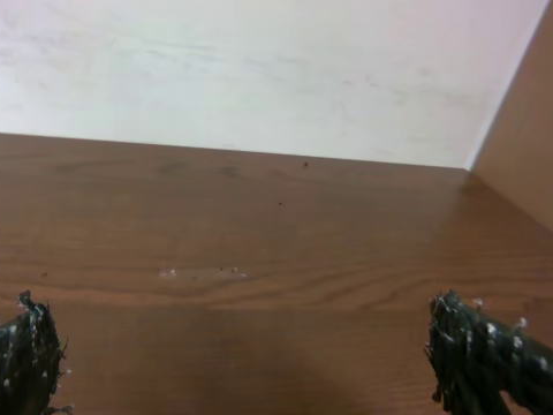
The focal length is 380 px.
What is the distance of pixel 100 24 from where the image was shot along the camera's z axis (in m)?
0.481

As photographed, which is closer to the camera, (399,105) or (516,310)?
(516,310)

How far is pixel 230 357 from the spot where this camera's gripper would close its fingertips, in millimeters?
205

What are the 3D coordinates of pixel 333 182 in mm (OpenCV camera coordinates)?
(84, -38, 578)

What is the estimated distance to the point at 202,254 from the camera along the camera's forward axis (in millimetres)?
377

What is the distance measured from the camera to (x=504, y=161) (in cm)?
65.2

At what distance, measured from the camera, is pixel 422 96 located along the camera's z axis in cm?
63.5

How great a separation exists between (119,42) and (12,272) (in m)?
0.346

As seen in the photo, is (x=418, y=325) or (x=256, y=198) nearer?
(x=418, y=325)

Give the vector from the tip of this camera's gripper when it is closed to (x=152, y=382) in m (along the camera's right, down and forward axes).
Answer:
(-0.076, 0.087, 0.157)

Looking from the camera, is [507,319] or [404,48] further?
[404,48]

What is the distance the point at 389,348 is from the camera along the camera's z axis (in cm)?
32.2

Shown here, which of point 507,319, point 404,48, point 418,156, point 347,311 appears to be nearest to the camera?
point 347,311

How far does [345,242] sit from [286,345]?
173 mm

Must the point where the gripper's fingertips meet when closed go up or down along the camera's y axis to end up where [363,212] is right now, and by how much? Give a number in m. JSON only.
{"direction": "up", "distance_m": 0.028}

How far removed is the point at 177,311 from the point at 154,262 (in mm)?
67

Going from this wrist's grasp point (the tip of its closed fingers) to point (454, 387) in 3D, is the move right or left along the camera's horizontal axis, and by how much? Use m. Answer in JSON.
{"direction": "right", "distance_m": 0.052}

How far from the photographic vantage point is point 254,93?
0.574 metres

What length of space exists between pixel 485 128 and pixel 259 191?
1.446 ft

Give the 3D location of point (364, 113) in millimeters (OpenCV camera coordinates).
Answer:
(142, -154, 629)

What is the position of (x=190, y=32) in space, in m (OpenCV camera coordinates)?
(-0.121, -0.245, 0.512)

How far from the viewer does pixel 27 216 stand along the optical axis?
0.374 metres

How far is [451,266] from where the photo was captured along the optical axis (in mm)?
443

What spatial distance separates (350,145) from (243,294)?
39.6cm

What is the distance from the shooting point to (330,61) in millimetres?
574

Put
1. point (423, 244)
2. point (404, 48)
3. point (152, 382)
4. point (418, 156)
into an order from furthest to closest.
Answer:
point (418, 156)
point (404, 48)
point (423, 244)
point (152, 382)

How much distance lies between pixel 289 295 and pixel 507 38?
55.5 cm
